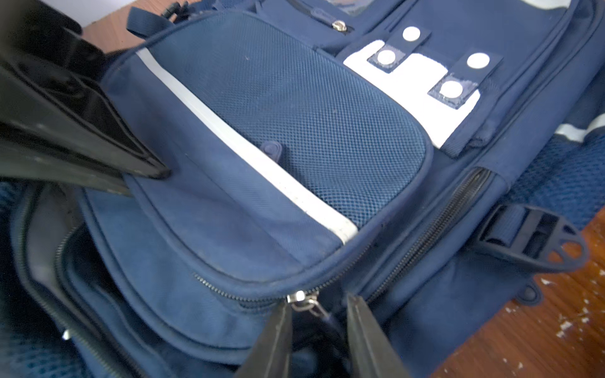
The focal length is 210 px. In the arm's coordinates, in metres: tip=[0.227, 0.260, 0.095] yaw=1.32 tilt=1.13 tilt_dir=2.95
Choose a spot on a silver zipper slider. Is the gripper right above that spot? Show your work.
Silver zipper slider: pixel (299, 298)
Going straight down, the gripper lands at: (305, 307)
Error right in the image ≈ -0.002 m
Error up in the image ≈ 0.003 m
Image right, in the arm's axes = (cos(yaw), sin(yaw)) = (cos(1.32), sin(1.32)) = (0.248, 0.969)
Image up, in the arm's axes = (-sin(yaw), cos(yaw)) = (-0.969, 0.248)
Move = error right × image right + error up × image up = -0.002 × (0.248, 0.969) + 0.003 × (-0.969, 0.248) = (-0.003, -0.001) m
Target = tip + move = (0.227, 0.260) + (-0.003, -0.001) = (0.224, 0.259) m
Distance to move = √((-0.003)² + (-0.001)²) = 0.003 m
Lined up (within 0.02 m)? 0.003 < 0.02, so yes
